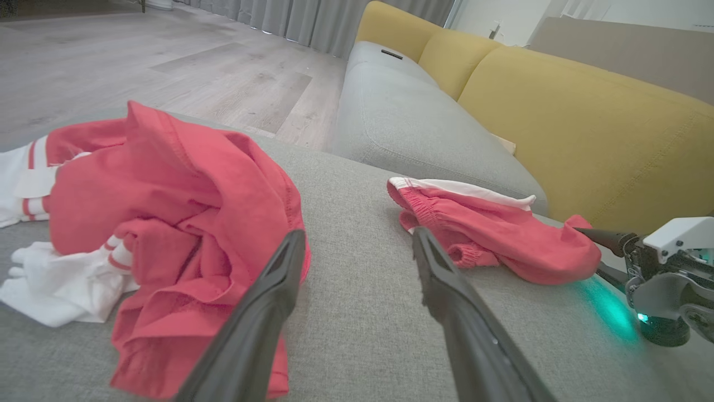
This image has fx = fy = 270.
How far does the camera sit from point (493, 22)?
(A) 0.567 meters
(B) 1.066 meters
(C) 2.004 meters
C
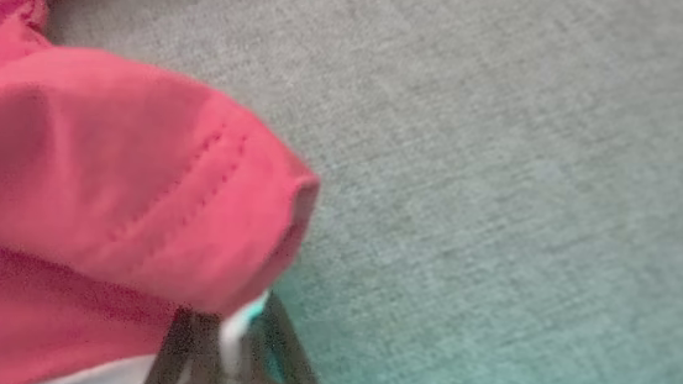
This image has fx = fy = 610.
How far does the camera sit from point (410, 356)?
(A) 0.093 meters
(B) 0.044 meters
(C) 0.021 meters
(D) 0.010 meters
A
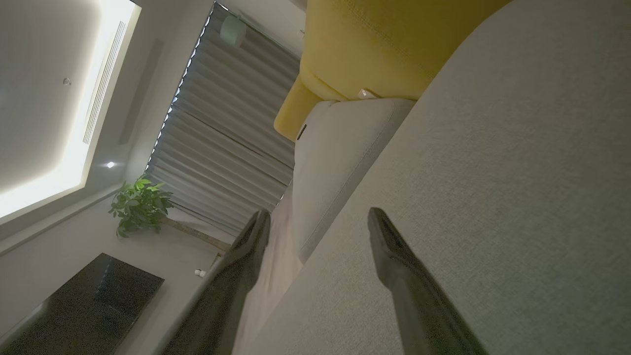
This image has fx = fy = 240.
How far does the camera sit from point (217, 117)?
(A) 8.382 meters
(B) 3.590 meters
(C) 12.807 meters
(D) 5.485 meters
B
